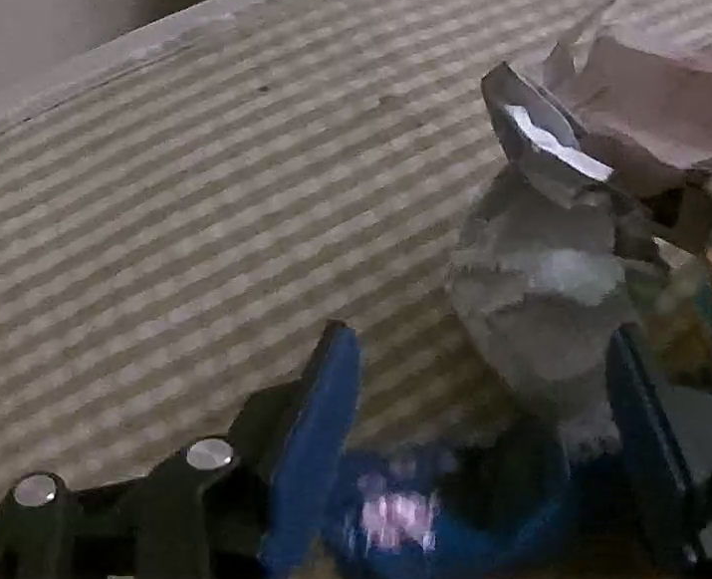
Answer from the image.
**Question:** So how far away from us is the surface at (691, 301) in this picture?
**Answer:** 12.4 cm

**Question:** Tell me the distance from the camera to the surface at (374, 366).
**Answer:** 19.3 cm

**Question:** which of the surface at (54, 510) and the surface at (454, 346) does the camera see from farther away
**Answer:** the surface at (454, 346)

**Question:** What's the range from the camera to the surface at (281, 378)?
**Answer:** 19.2 cm

**Question:** Checking: how far is the surface at (235, 155) from my camera right now?
**Answer:** 21.6 cm

**Question:** The surface at (458, 125) — depth?
**Answer:** 22.0 cm

